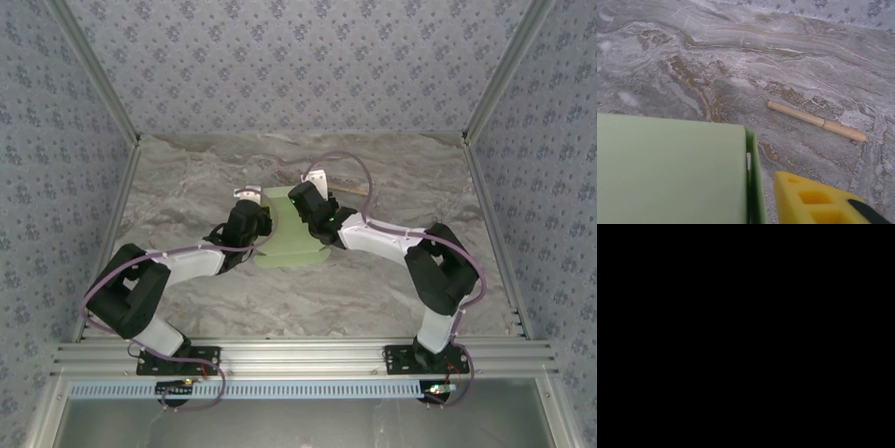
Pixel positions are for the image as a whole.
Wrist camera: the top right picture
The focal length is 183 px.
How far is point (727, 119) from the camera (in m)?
0.24
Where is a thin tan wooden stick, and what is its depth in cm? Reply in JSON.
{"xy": [816, 120], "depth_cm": 24.7}
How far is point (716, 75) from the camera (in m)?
0.28
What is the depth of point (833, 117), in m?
0.27
